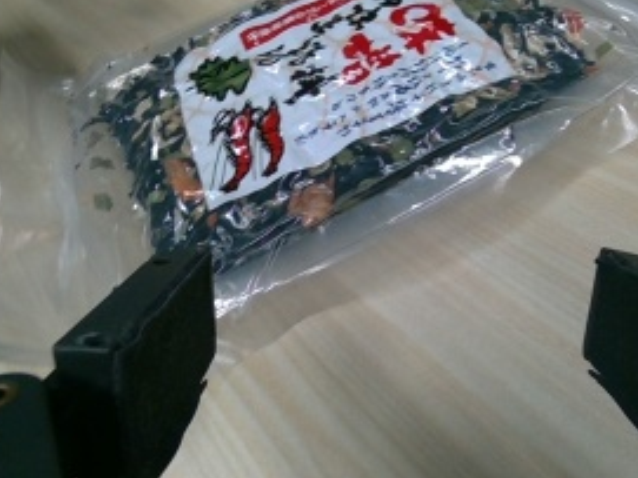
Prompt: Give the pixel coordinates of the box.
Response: I can't see the box here.

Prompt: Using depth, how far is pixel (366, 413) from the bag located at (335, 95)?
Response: About 0.115 metres

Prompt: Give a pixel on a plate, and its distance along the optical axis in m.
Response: I can't tell, because I don't see any plate.

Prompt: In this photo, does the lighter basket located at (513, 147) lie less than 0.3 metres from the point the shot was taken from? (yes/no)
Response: I can't see the lighter basket here.

